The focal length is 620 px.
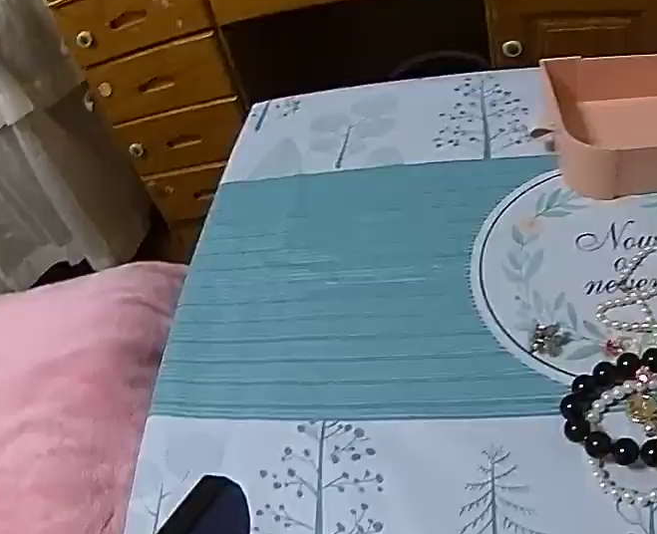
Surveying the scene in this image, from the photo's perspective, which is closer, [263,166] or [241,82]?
[263,166]

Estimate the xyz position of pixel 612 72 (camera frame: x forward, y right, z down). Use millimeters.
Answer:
(465, 233, -172)

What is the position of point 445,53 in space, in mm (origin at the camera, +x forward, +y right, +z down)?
(1368, 253, -506)

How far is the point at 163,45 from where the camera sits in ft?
3.675

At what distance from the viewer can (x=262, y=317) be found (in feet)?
1.445

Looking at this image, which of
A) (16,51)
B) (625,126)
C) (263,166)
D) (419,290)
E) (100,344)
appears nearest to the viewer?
(419,290)

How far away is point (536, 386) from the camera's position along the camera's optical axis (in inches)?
13.35

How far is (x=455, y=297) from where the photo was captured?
15.76 inches

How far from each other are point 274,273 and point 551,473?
0.251m

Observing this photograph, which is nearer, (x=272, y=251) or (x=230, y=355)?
(x=230, y=355)

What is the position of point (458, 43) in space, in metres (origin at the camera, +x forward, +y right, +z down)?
(1.389, 0.288, -0.543)

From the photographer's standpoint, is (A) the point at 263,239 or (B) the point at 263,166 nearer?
(A) the point at 263,239

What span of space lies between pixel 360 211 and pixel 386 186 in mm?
32

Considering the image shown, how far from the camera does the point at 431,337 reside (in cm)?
38.5

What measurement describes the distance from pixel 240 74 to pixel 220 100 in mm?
67

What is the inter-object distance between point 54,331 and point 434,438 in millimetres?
540

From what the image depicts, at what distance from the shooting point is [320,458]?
355mm

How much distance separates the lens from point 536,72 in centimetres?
54.5

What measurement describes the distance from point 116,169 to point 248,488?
121.1 centimetres

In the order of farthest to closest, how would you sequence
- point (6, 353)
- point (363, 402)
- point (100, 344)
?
point (6, 353), point (100, 344), point (363, 402)

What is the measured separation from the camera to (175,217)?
1.482 metres

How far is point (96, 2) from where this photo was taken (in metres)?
1.052

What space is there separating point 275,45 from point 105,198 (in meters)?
0.525
